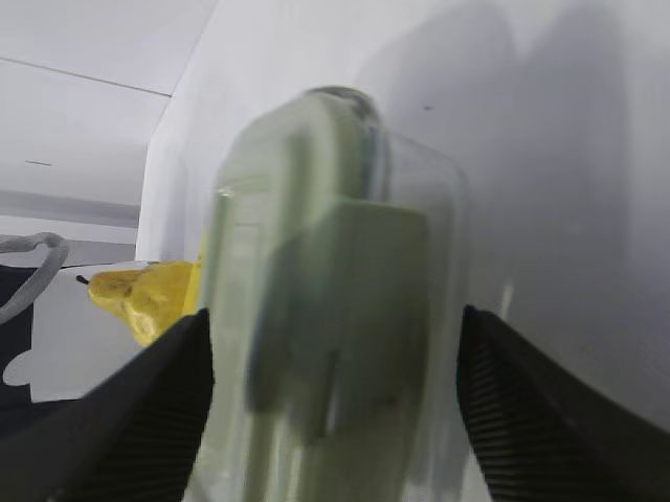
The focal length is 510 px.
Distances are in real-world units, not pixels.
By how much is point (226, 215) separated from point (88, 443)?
0.362 feet

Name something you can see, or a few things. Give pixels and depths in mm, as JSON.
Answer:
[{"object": "lunch box", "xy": [335, 260], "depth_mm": 114}, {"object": "pear", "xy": [141, 292], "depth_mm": 371}]

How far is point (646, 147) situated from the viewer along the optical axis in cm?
10.9

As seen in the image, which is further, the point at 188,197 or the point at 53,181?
the point at 53,181

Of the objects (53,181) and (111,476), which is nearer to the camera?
(111,476)

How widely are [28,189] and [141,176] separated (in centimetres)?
29.0

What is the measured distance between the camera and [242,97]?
405 mm

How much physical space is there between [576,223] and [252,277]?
0.083 meters

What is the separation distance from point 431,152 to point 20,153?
99.6cm

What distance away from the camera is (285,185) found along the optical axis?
0.127 meters

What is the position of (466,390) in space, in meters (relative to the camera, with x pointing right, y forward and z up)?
(0.028, 0.112, -0.035)

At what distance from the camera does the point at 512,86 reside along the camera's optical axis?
0.147m

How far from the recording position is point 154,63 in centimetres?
66.1

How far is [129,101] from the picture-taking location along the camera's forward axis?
0.764 metres

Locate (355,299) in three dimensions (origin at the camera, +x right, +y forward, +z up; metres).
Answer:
(0.004, 0.114, -0.015)

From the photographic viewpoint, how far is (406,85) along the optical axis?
0.642 feet

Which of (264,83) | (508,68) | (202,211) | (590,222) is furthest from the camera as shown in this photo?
(202,211)

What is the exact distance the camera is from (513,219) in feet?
0.457
